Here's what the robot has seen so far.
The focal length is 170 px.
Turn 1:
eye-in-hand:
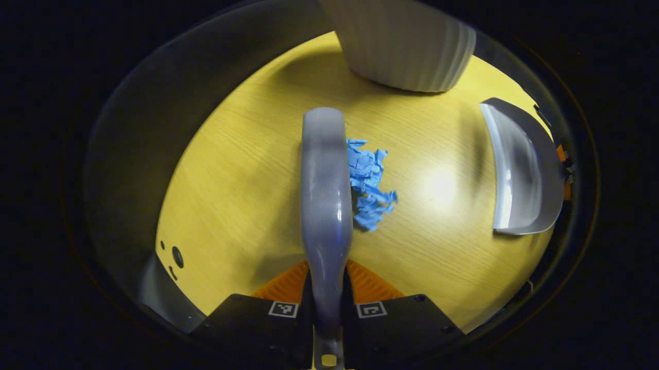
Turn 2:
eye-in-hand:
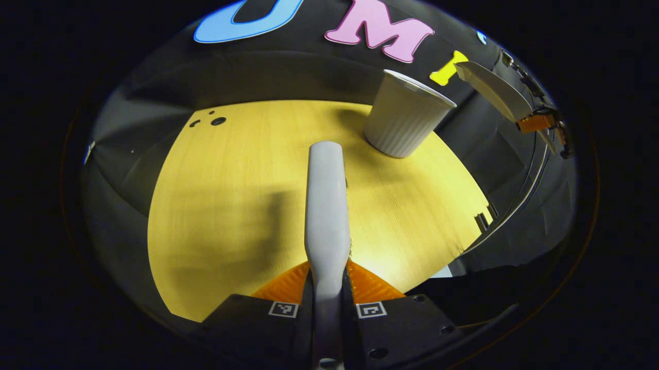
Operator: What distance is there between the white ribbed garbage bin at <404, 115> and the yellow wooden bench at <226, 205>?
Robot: 45 centimetres.
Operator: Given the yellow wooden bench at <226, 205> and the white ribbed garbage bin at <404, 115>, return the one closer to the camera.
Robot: The yellow wooden bench.
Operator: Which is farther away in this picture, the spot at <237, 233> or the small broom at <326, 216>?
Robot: The spot at <237, 233>.
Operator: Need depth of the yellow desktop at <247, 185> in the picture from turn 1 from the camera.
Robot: 18 centimetres.
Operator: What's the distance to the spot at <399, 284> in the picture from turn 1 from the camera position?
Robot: 13 centimetres.
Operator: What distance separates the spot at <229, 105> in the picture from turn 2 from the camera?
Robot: 49 centimetres.
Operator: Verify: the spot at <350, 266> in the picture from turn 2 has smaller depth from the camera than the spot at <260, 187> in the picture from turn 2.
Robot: Yes.
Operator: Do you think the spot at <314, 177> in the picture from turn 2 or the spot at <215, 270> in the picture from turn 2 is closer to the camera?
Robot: The spot at <314, 177> in the picture from turn 2.
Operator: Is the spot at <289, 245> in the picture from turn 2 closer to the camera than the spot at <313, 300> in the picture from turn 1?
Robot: No.
